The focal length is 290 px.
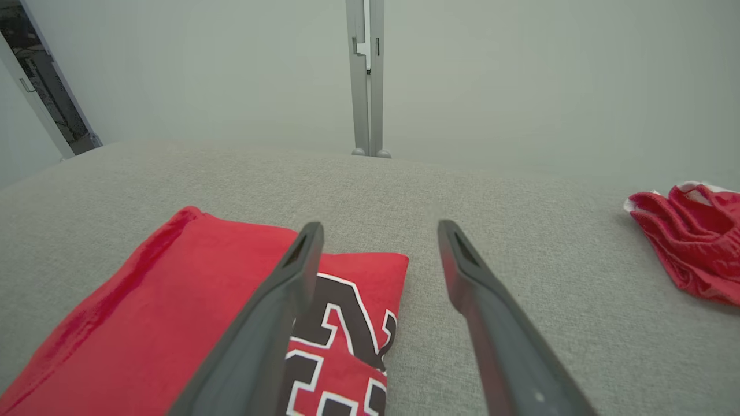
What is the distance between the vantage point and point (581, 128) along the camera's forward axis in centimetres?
62.0

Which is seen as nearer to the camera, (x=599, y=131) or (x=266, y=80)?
(x=599, y=131)

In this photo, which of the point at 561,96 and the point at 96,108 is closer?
the point at 561,96

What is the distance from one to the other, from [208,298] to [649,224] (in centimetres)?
39.7

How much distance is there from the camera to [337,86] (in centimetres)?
70.1

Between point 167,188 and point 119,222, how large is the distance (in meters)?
0.071

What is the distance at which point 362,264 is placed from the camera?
0.697ft

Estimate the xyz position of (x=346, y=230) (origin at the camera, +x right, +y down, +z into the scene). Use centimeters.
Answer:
(-2.4, 2.3, 28.7)

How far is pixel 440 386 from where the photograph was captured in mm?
175

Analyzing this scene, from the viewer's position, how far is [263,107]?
30.66 inches

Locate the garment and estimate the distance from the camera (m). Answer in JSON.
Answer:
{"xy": [150, 312], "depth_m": 0.189}

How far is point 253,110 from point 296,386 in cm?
79.2

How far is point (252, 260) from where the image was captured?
197 mm

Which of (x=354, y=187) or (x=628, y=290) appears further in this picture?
(x=354, y=187)

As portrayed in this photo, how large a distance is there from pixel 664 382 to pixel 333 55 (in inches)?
28.71

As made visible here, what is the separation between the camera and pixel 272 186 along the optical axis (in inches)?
14.18

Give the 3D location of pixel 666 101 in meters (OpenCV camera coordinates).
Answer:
(0.604, -0.216, 0.550)

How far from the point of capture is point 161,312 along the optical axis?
189 millimetres
